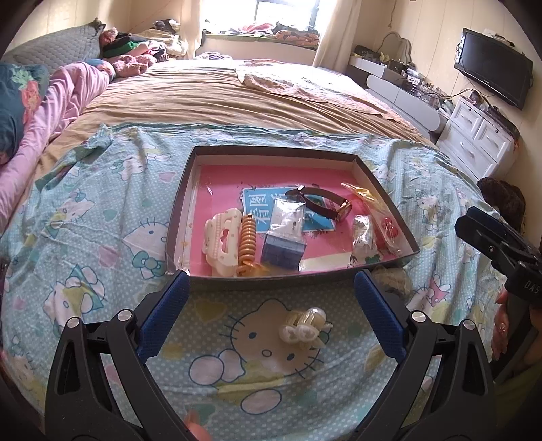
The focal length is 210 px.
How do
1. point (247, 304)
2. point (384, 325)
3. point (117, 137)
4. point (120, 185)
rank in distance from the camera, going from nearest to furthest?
point (384, 325), point (247, 304), point (120, 185), point (117, 137)

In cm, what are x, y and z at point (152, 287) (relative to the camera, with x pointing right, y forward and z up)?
(-12.3, 18.5, -7.4)

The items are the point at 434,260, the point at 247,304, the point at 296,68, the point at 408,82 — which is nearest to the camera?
the point at 247,304

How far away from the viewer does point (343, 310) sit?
204 millimetres

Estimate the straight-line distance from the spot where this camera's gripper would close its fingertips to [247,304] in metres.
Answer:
0.088

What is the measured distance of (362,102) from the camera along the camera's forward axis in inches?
31.72

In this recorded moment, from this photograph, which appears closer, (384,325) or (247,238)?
(384,325)

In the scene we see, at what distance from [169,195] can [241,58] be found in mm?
2702

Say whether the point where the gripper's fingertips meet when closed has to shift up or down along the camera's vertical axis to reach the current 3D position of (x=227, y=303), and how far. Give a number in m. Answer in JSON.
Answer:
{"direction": "down", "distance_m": 0.053}

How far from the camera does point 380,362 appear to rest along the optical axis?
161 millimetres

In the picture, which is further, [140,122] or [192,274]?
[140,122]

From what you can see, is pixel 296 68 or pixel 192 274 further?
pixel 296 68

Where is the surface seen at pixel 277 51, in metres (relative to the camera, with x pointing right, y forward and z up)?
(0.091, 2.079, 2.124)

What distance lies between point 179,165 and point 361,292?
0.333 metres

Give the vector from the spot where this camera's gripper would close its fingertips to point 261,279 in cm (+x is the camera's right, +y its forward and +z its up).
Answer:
(-0.8, 4.8, -2.0)

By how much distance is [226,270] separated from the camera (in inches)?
7.61

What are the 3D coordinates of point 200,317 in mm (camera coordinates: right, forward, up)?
(-68, 178, -98)

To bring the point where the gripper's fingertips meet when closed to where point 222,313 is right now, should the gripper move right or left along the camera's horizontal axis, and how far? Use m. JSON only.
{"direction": "left", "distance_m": 0.047}

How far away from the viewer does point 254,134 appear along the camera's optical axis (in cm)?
43.7

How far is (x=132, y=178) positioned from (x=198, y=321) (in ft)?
0.849

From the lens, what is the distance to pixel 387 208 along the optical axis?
11.62 inches

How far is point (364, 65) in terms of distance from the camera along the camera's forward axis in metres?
1.820

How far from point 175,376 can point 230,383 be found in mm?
51

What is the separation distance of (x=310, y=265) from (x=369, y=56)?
303.7 centimetres

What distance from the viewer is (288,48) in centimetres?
205.0

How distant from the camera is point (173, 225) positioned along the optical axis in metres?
0.208

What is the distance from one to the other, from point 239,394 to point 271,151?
0.342 meters
